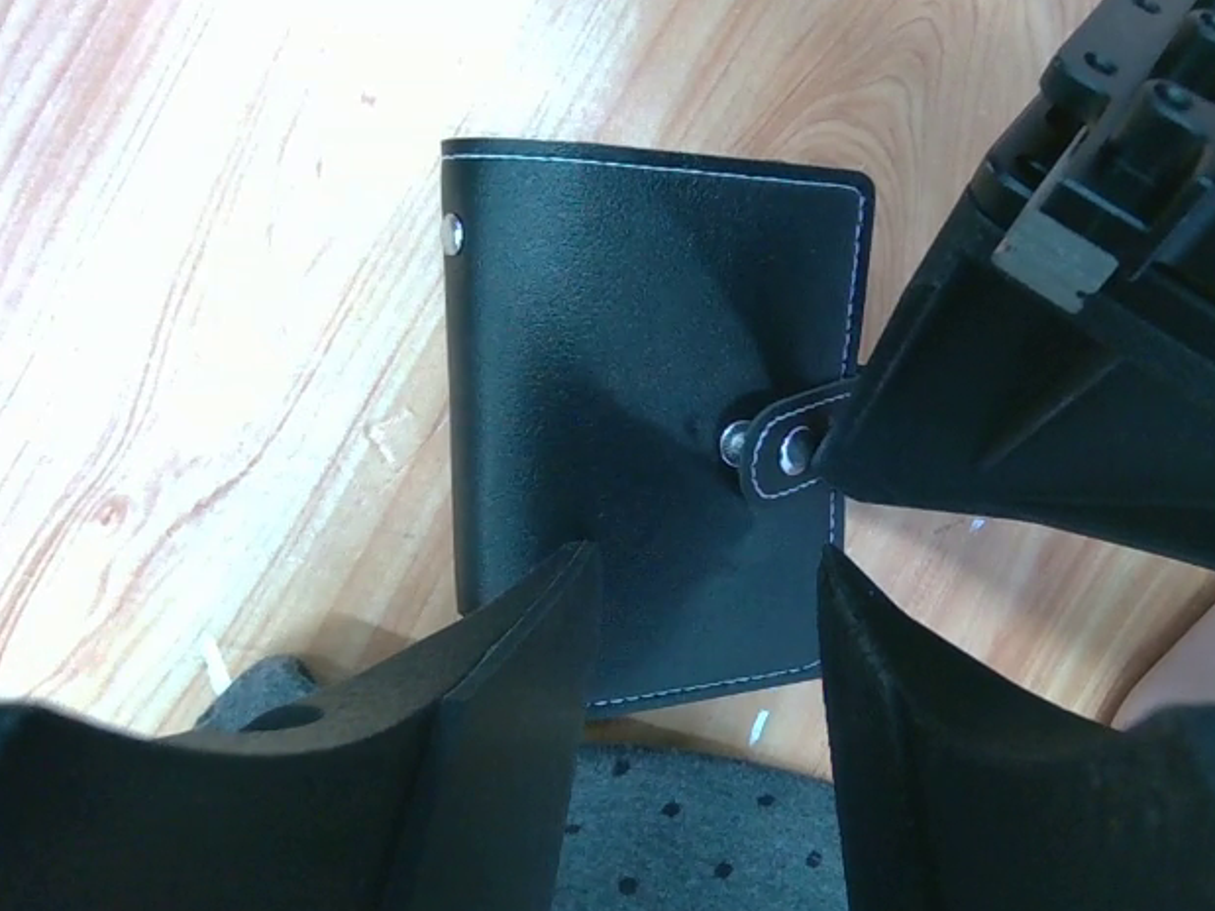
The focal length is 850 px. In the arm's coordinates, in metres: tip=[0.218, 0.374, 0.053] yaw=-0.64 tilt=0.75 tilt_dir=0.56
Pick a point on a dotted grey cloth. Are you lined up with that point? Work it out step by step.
Dotted grey cloth: at (703, 835)
Going straight down, the gripper lands at: (675, 536)
Offset right in the image ≈ 0.008 m
Offset up in the image ≈ -0.076 m
Image right, in the arm's axes = (cos(yaw), sin(yaw)) = (cos(-0.64), sin(-0.64)) = (0.802, -0.597)
Image up, in the arm's axes = (-sin(yaw), cos(yaw)) = (0.597, 0.802)
Move = offset right · image right + offset up · image up = 0.008 · (0.802, -0.597) + (-0.076) · (0.597, 0.802) = (-0.039, -0.066) m
Goal = tip + move = (0.218, 0.374) + (-0.039, -0.066) = (0.179, 0.308) m
Length of the move = √((-0.039)² + (-0.066)²) = 0.077 m
Lined up (within 0.02 m)? 0.077 ≥ 0.02, so no
